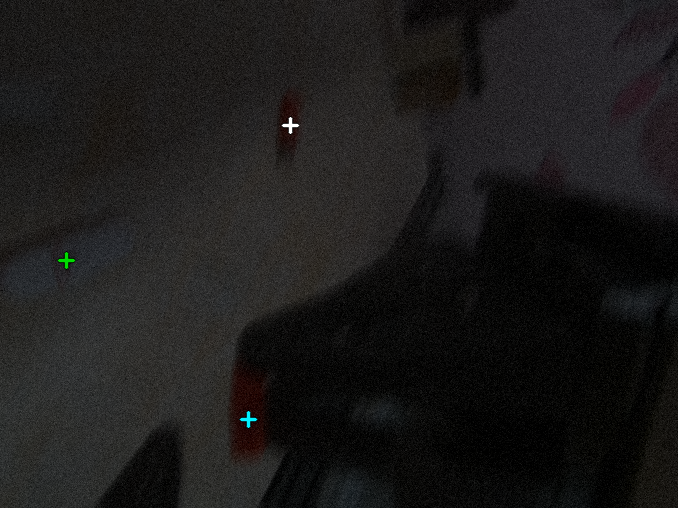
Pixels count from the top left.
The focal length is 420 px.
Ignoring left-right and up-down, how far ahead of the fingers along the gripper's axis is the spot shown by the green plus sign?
0.088 m
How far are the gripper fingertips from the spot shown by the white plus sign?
0.262 m
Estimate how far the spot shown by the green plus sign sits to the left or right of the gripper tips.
Left 0.092 m
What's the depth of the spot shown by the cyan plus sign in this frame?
0.102 m
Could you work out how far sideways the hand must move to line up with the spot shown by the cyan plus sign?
Left 0.008 m
